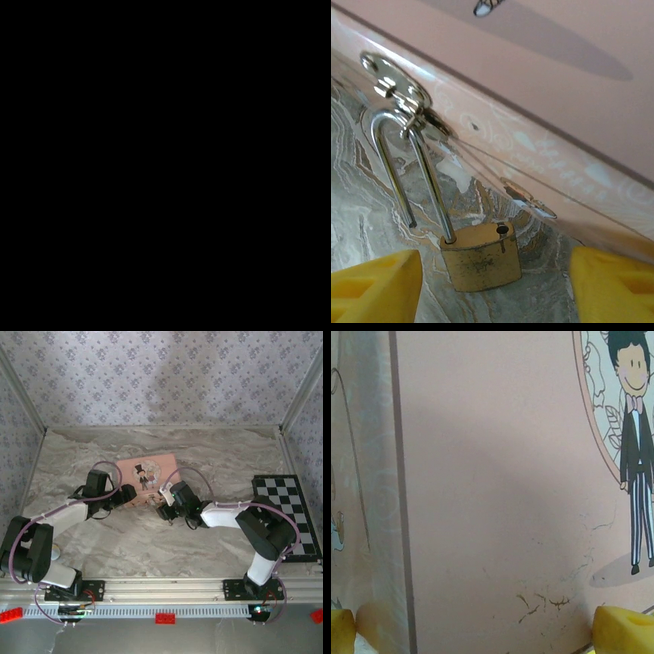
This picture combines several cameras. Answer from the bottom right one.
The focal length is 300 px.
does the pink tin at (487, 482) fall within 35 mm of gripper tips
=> No
